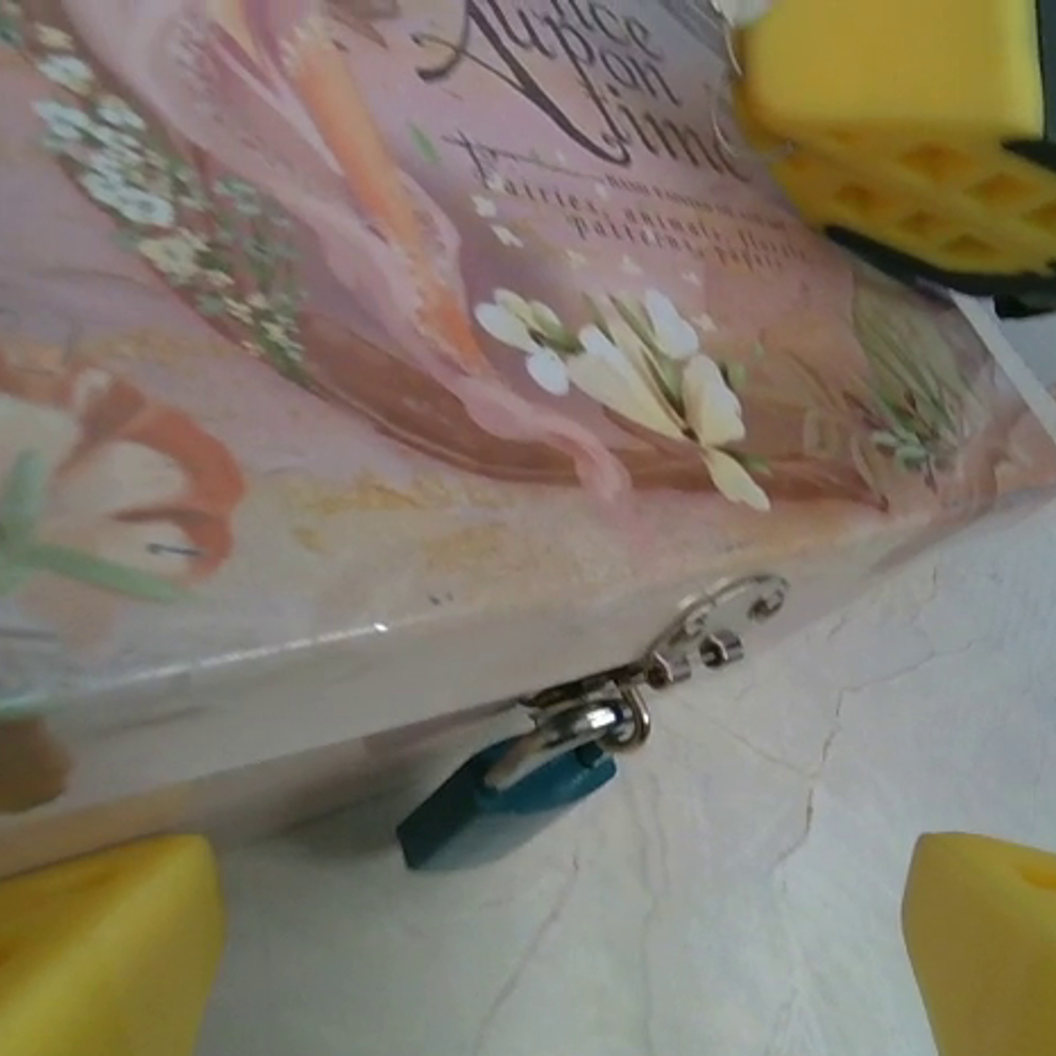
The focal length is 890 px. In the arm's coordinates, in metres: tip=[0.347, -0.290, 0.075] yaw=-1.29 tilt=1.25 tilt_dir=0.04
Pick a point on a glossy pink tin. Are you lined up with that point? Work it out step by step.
Glossy pink tin: pixel (297, 454)
Spot straight below the gripper: (338, 1000)
Offset right in the image ≈ -0.044 m
Offset up in the image ≈ 0.013 m
Image right, in the arm's axes = (cos(yaw), sin(yaw)) = (cos(-1.29), sin(-1.29)) = (0.277, -0.961)
Image up, in the arm's axes = (-sin(yaw), cos(yaw)) = (0.961, 0.277)
Move = offset right · image right + offset up · image up = -0.044 · (0.277, -0.961) + 0.013 · (0.961, 0.277) = (0.000, 0.046) m
Target = tip + move = (0.347, -0.290) + (0.000, 0.046) = (0.347, -0.244) m
Length of the move = √(0.000² + 0.046²) = 0.046 m
Lined up (within 0.02 m)? 0.046 ≥ 0.02, so no
